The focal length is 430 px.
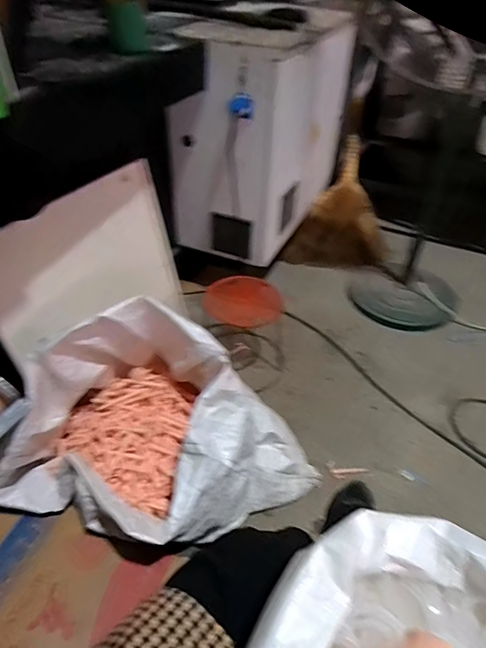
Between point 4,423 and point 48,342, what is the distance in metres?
0.157

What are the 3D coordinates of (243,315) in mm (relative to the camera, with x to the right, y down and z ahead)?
(3, -27, 1373)

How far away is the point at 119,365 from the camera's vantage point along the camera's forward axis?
37.44 inches

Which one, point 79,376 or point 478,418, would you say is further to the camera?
point 478,418

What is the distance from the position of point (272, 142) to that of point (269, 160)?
0.050m

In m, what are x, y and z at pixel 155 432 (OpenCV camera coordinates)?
(-0.173, 0.215, 0.862)

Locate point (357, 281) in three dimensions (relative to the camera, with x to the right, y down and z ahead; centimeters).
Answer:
(44.1, -16.2, 167.0)

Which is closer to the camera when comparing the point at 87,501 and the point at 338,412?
the point at 87,501

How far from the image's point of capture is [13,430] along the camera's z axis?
30.61 inches

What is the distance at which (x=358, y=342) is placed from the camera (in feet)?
4.973

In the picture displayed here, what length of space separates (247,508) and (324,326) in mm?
750

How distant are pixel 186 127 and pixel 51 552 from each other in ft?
3.684

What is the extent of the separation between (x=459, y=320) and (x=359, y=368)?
450mm

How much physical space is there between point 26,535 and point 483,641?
2.529ft

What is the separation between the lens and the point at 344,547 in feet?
1.542

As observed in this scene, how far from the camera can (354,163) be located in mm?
1921

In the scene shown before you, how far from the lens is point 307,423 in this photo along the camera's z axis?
4.029 feet

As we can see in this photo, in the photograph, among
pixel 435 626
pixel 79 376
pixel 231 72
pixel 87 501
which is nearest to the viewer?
pixel 435 626

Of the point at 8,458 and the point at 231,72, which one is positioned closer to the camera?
the point at 8,458

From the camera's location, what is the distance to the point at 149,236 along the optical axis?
125.5 cm

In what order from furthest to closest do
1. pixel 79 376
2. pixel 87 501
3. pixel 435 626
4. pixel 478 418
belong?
pixel 478 418
pixel 79 376
pixel 87 501
pixel 435 626

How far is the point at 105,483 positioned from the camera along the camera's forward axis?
0.802m

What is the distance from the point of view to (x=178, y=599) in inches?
19.61
